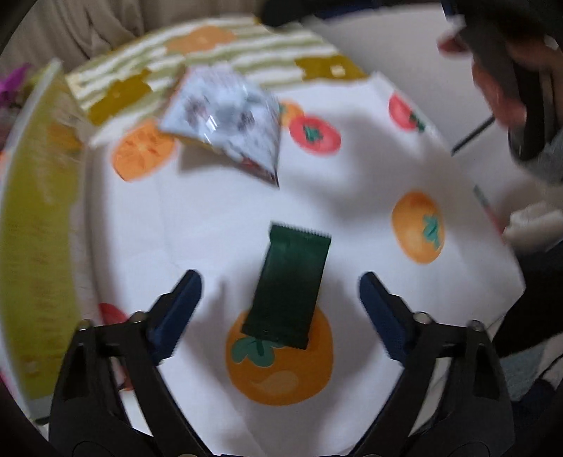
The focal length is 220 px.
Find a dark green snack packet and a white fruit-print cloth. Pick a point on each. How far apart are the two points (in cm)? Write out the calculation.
Dark green snack packet: pixel (289, 287), depth ≈ 15.6 cm
White fruit-print cloth: pixel (352, 211), depth ≈ 19.3 cm
Offset across the image ≈ 8.3 cm
Depth offset = 19.3 - 15.6 = 3.7 cm
Total distance = √(offset across the image² + depth offset²) = √(8.3² + 3.7²) = 9.1 cm
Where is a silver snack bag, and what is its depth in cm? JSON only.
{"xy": [229, 120], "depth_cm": 16.0}
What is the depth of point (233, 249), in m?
0.165
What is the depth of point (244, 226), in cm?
17.3
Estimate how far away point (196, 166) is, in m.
0.187
